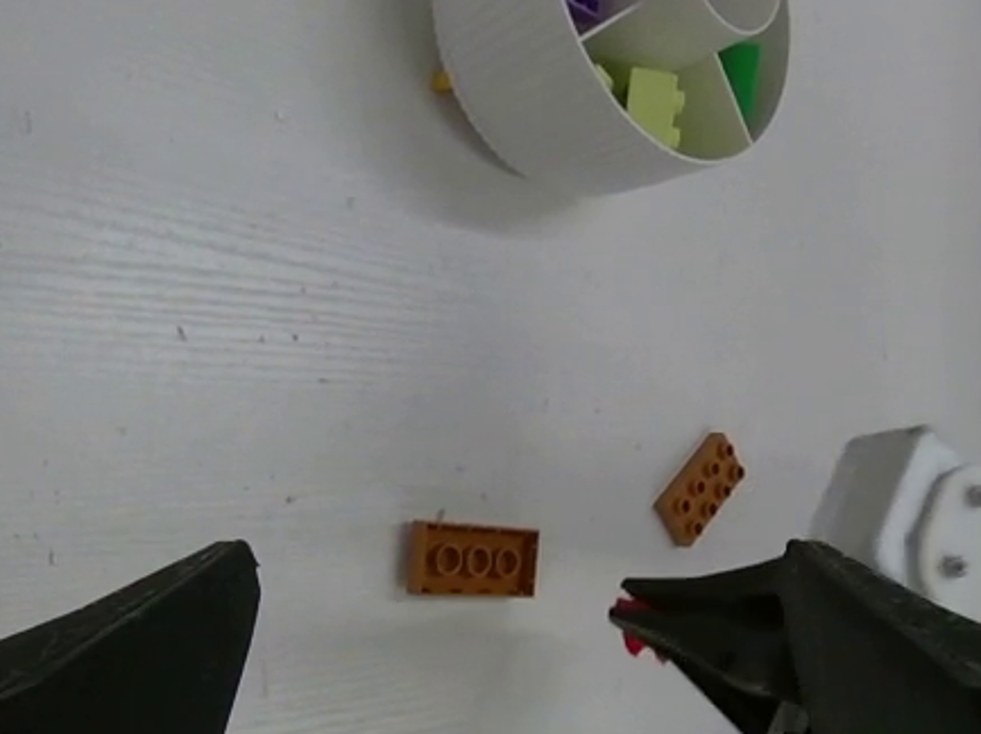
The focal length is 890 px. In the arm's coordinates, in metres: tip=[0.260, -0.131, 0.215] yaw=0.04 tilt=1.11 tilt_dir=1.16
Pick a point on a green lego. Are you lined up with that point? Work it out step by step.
Green lego: at (746, 55)
Spot straight below the gripper: (144, 534)
Offset right in the image ≈ 0.211 m
Offset up in the image ≈ 0.201 m
Image right, in the arm's axes = (cos(yaw), sin(yaw)) = (cos(0.04), sin(0.04)) = (0.999, 0.040)
Image up, in the arm's axes = (-sin(yaw), cos(yaw)) = (-0.040, 0.999)
Move = offset right × image right + offset up × image up = 0.211 × (0.999, 0.040) + 0.201 × (-0.040, 0.999) = (0.203, 0.209) m
Goal = tip + move = (0.260, -0.131) + (0.203, 0.209) = (0.463, 0.078) m
Length of the move = √(0.203² + 0.209²) = 0.291 m
Lined up (within 0.02 m)? 0.291 ≥ 0.02, so no
